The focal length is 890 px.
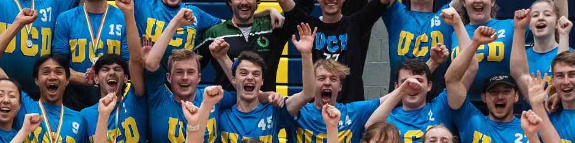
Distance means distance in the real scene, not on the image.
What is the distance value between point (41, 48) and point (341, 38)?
1704 millimetres

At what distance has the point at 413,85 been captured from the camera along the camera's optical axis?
4497mm

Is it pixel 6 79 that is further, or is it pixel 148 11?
pixel 148 11

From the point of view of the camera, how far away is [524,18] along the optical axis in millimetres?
4727

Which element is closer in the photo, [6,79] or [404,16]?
[6,79]

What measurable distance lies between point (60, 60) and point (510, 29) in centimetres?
251

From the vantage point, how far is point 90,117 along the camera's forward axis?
461 cm

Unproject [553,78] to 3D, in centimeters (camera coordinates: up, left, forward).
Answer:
(-4, -133, 460)

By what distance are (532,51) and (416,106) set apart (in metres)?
0.84

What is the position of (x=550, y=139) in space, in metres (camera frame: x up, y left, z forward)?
(-0.31, -1.20, 4.20)

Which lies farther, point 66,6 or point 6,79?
point 66,6

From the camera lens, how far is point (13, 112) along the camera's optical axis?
4318mm

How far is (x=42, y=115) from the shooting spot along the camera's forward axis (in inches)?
178

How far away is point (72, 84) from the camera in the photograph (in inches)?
194

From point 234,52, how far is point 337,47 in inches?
22.5

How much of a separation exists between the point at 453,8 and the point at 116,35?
6.14 feet

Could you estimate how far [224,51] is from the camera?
4.64 meters

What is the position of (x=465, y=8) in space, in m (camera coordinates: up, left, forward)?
(0.36, -1.02, 5.27)

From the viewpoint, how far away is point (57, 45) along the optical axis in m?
5.02

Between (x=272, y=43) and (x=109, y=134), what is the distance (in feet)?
3.46

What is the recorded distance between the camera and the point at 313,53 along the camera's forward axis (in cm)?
507
